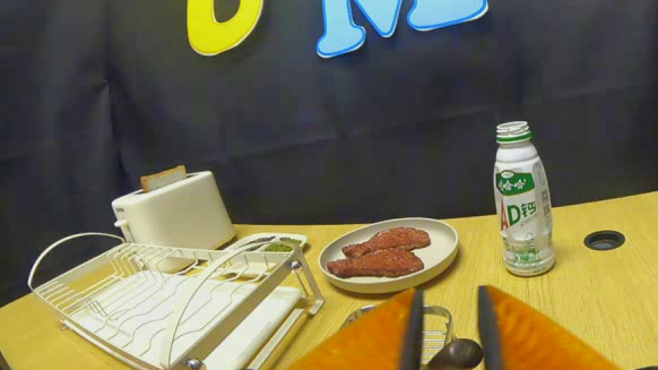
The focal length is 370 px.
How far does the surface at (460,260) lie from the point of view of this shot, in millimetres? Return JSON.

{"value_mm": 478}

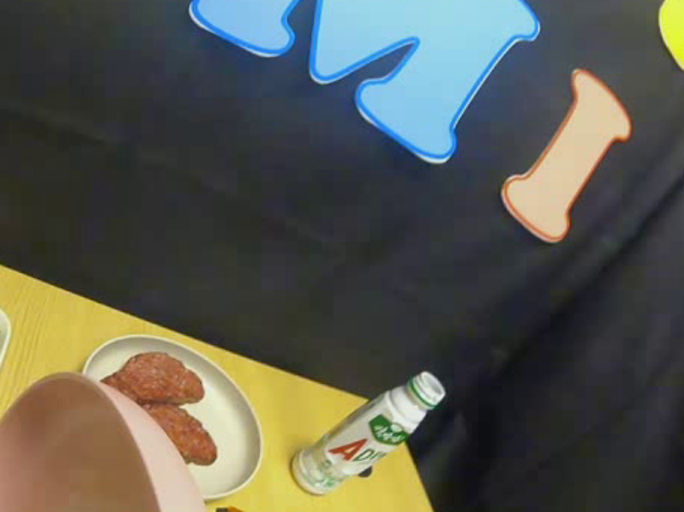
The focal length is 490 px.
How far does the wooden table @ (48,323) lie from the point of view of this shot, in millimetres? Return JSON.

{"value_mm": 455}

